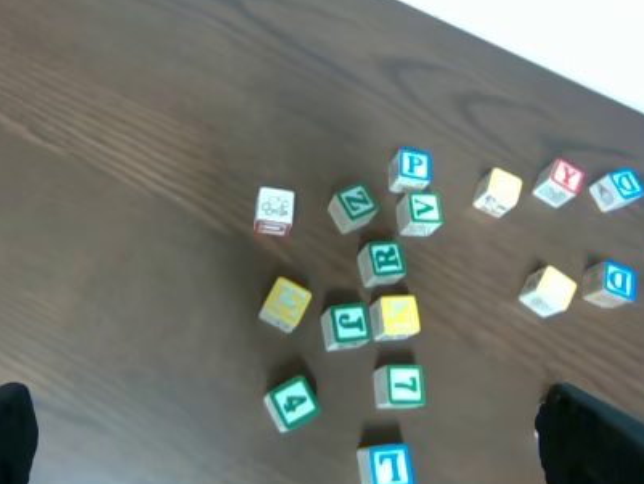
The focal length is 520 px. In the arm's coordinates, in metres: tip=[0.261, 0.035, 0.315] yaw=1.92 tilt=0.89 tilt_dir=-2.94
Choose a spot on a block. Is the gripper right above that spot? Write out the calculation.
Block: at (384, 465)
Going straight down, the gripper lands at: (202, 450)
Error right in the image ≈ 0.129 m
Error up in the image ≈ -0.010 m
Image right, in the arm's axes = (cos(yaw), sin(yaw)) = (cos(1.92), sin(1.92)) = (-0.342, 0.940)
Image up, in the arm's axes = (-sin(yaw), cos(yaw)) = (-0.940, -0.342)
Move = error right × image right + error up × image up = 0.129 × (-0.342, 0.940) + (-0.010) × (-0.940, -0.342) = (-0.035, 0.125) m
Goal = tip + move = (0.261, 0.035) + (-0.035, 0.125) = (0.226, 0.160) m
Length of the move = √((-0.035)² + 0.125²) = 0.130 m
Lined up (within 0.02 m)? 0.130 ≥ 0.02, so no
